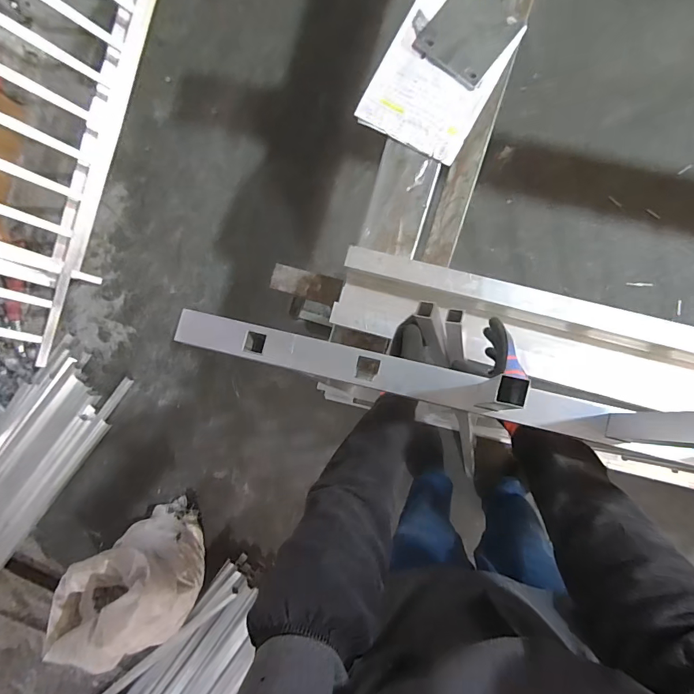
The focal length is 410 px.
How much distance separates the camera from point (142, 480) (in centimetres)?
158.0

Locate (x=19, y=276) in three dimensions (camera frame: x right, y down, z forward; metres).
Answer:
(-1.232, -0.258, 1.599)

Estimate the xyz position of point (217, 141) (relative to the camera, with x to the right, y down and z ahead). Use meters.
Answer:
(-0.455, -0.719, 1.508)

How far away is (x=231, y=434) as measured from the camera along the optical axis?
4.880 ft

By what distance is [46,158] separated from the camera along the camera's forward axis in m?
1.714

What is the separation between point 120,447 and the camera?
156.1 centimetres

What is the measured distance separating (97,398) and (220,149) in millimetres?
1010

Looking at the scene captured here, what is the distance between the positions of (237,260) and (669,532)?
1.727 m

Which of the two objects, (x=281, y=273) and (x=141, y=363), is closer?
(x=281, y=273)

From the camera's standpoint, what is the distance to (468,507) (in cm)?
132.8

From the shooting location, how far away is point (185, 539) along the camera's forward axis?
134.3cm

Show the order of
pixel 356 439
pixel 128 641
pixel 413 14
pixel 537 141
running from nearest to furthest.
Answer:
pixel 356 439 → pixel 413 14 → pixel 128 641 → pixel 537 141

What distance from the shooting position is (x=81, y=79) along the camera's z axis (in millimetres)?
1632

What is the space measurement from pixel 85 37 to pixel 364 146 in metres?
1.127

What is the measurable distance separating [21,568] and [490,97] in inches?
84.11

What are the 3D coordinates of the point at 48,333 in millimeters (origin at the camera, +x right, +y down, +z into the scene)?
(-1069, -43, 1508)

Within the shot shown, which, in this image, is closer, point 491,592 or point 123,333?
point 491,592

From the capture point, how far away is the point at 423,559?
649 millimetres

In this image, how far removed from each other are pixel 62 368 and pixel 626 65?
2194 millimetres

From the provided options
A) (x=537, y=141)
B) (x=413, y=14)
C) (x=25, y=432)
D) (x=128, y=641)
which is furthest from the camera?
(x=25, y=432)

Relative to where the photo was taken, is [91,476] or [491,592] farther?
[91,476]

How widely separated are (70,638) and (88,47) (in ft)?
6.444

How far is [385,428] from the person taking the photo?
50.3 cm
